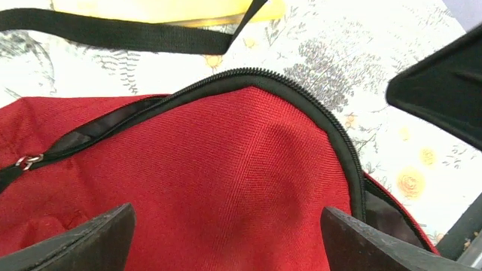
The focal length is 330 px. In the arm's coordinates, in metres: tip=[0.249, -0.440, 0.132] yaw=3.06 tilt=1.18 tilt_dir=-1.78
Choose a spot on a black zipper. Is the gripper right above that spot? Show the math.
Black zipper: at (33, 162)
Where the gripper would land: (219, 217)
Error right in the picture ≈ -0.104 m
Error up in the picture ≈ 0.041 m
Picture right, in the arm's axes = (cos(yaw), sin(yaw)) = (cos(3.06), sin(3.06)) = (-0.997, 0.082)
Picture up, in the arm's axes = (-sin(yaw), cos(yaw)) = (-0.082, -0.997)
Move = error right · picture right + error up · picture up = -0.104 · (-0.997, 0.082) + 0.041 · (-0.082, -0.997) = (0.100, -0.049) m
Target = tip + move = (0.249, -0.440) + (0.100, -0.049) = (0.349, -0.489) m
Length of the move = √(0.100² + (-0.049)²) = 0.111 m
Lined up (within 0.02 m)? 0.111 ≥ 0.02, so no
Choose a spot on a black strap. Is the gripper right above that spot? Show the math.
Black strap: at (111, 34)
Where the gripper would land: (219, 217)
Error right in the picture ≈ -0.071 m
Error up in the picture ≈ 0.165 m
Picture right, in the arm's axes = (cos(yaw), sin(yaw)) = (cos(3.06), sin(3.06)) = (-0.997, 0.082)
Picture up, in the arm's axes = (-sin(yaw), cos(yaw)) = (-0.082, -0.997)
Move = error right · picture right + error up · picture up = -0.071 · (-0.997, 0.082) + 0.165 · (-0.082, -0.997) = (0.057, -0.170) m
Target = tip + move = (0.249, -0.440) + (0.057, -0.170) = (0.306, -0.610) m
Length of the move = √(0.057² + (-0.170)²) = 0.179 m
Lined up (within 0.02 m)? 0.179 ≥ 0.02, so no
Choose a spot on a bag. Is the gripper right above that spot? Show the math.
Bag: at (226, 156)
Where the gripper would land: (219, 217)
Error right in the picture ≈ -0.001 m
Error up in the picture ≈ 0.025 m
Picture right, in the arm's axes = (cos(yaw), sin(yaw)) = (cos(3.06), sin(3.06)) = (-0.997, 0.082)
Picture up, in the arm's axes = (-sin(yaw), cos(yaw)) = (-0.082, -0.997)
Move = error right · picture right + error up · picture up = -0.001 · (-0.997, 0.082) + 0.025 · (-0.082, -0.997) = (-0.001, -0.025) m
Target = tip + move = (0.249, -0.440) + (-0.001, -0.025) = (0.248, -0.465) m
Length of the move = √((-0.001)² + (-0.025)²) = 0.025 m
Lined up (within 0.02 m)? 0.025 ≥ 0.02, so no
